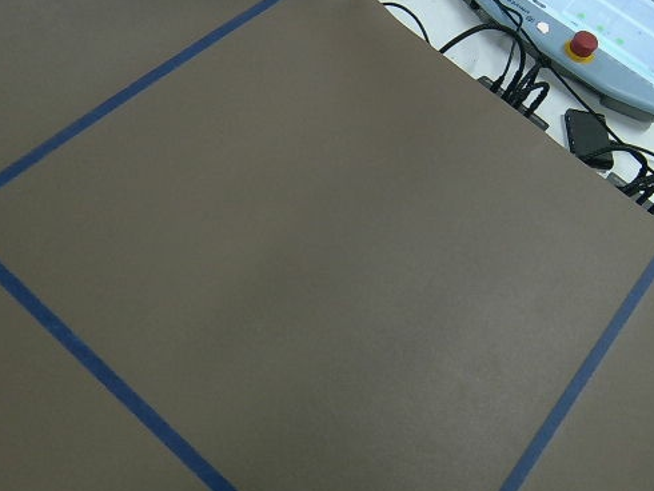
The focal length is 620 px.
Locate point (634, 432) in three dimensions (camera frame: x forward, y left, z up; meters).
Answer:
(0.433, -0.219, -0.133)

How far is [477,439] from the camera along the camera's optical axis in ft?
1.343

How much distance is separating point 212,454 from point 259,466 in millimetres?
29

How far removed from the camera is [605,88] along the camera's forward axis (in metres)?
0.700

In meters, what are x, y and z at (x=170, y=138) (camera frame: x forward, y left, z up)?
(0.471, 0.119, 0.081)

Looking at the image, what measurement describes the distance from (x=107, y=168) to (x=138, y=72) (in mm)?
93

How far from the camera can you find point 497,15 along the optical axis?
0.728 metres

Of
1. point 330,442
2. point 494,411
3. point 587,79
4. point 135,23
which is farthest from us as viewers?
point 587,79

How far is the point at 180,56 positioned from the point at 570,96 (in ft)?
1.491

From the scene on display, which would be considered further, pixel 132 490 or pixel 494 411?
pixel 494 411

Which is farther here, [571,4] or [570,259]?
[571,4]

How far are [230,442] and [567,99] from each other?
560 mm

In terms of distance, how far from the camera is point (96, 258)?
0.416 m

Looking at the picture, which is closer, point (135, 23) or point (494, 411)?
point (494, 411)

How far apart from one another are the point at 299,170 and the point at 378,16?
0.628 ft

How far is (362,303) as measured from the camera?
0.439m

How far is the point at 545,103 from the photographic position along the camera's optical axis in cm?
70.9

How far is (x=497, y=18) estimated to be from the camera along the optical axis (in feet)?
2.387

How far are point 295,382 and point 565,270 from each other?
0.772ft

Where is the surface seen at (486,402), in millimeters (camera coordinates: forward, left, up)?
(423, -110, -108)

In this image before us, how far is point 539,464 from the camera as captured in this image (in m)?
0.409

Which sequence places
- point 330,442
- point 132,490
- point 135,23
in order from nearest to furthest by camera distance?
point 132,490 → point 330,442 → point 135,23

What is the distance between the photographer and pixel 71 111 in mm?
465
